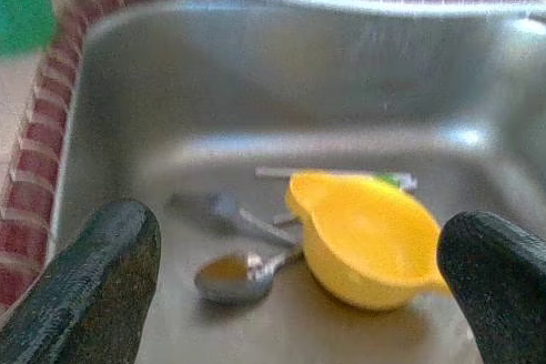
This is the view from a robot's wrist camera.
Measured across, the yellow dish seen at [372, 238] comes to 105mm.
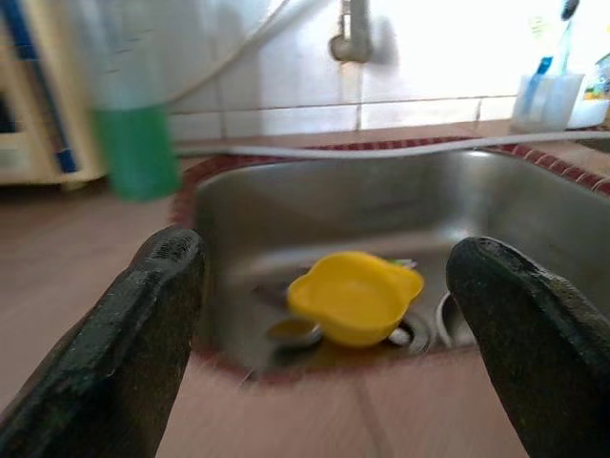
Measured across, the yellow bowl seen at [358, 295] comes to 107mm.
